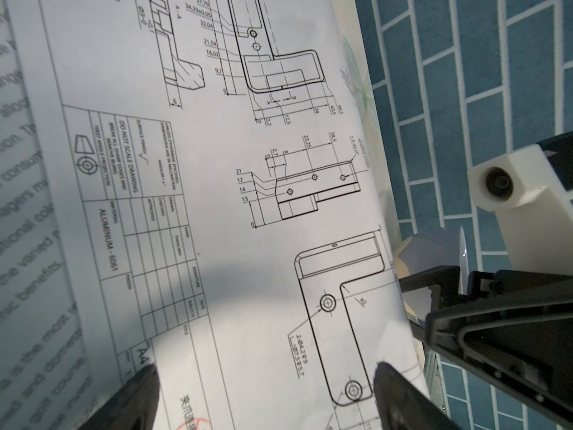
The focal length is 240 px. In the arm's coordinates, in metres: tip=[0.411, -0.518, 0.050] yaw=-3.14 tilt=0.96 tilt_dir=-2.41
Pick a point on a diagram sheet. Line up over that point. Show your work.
Diagram sheet: pixel (265, 223)
Where the gripper would land: (216, 352)
Offset right in the image ≈ 0.028 m
Offset up in the image ≈ 0.060 m
Image right, in the arm's axes = (cos(yaw), sin(yaw)) = (cos(-3.14), sin(-3.14)) = (-1.000, -0.002)
Image up, in the arm's axes = (-sin(yaw), cos(yaw)) = (0.002, -1.000)
Move = offset right * image right + offset up * image up = 0.028 * (-1.000, -0.002) + 0.060 * (0.002, -1.000) = (-0.028, -0.060) m
Target = tip + move = (0.411, -0.518) + (-0.028, -0.060) = (0.383, -0.578) m
Length of the move = sqrt((-0.028)^2 + (-0.060)^2) = 0.066 m
Lined up to begin with (within 0.02 m)? 0.066 >= 0.02, so no
